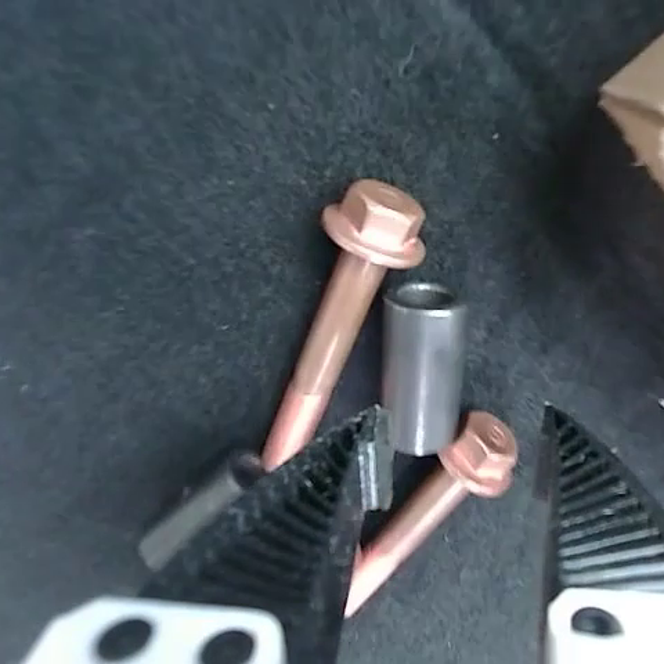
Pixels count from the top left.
When the black cloth @ (x=151, y=180) is dragged toward the photo's centre, which side of it leads, left or right?

right

Taking min over x of the image's centre point and the black cloth @ (x=151, y=180), which would be picked, the centre or the object?

the object

